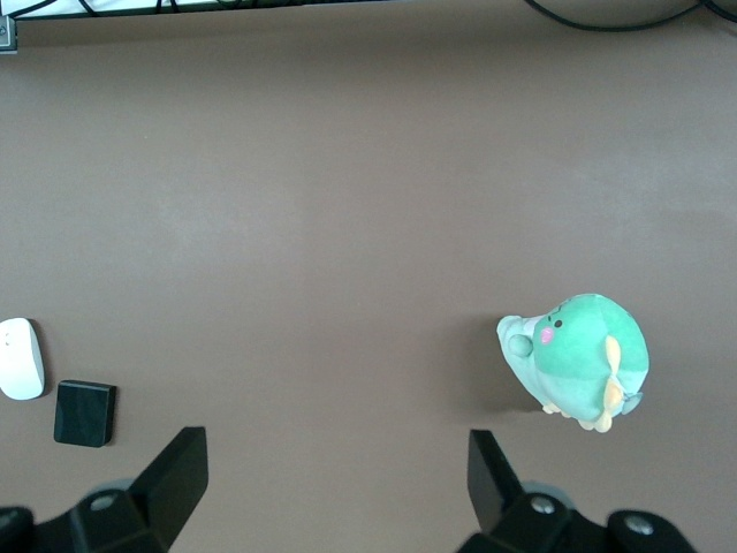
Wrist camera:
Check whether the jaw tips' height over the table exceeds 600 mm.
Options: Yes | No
No
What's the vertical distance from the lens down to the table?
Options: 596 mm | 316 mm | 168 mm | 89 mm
596 mm
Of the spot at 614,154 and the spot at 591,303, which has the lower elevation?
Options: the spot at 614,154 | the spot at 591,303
the spot at 614,154
